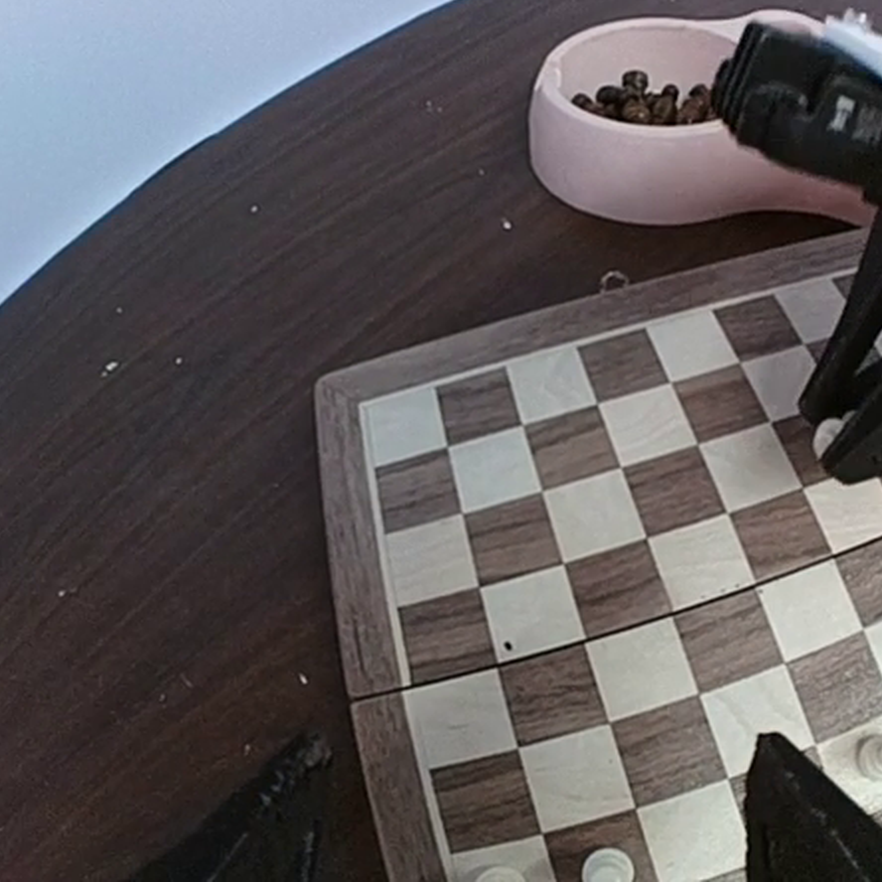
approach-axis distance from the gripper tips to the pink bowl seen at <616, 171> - 29 centimeters
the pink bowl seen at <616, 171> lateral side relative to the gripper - Right
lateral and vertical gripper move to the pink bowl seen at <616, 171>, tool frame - Right 4 centimeters and up 7 centimeters
